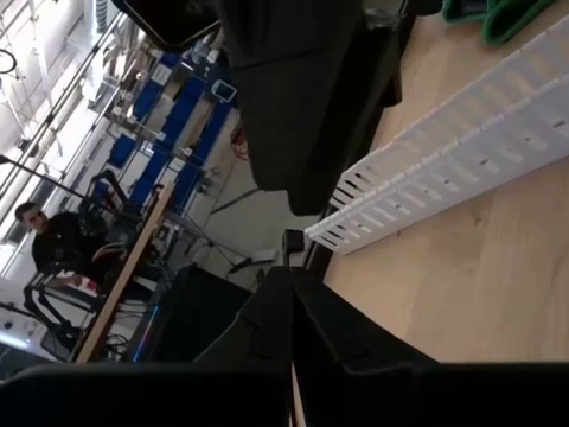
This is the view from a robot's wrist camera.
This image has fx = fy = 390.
**Which is nearest the camera out of pixel (563, 26) and pixel (396, 257)?**
pixel (563, 26)

**Which object lies further away from the lens, pixel (110, 85) or pixel (353, 146)?**
pixel (110, 85)

**Tell me the distance between pixel (19, 77) and pixel (396, 257). (in m)**
4.65 m

**Estimate depth: pixel (19, 77). (in m)**
3.74 m

**I'd like the distance from the camera to pixel (203, 118). (in m)**
4.53 m

**distance camera pixel (10, 83)
(in m)**
3.66 m

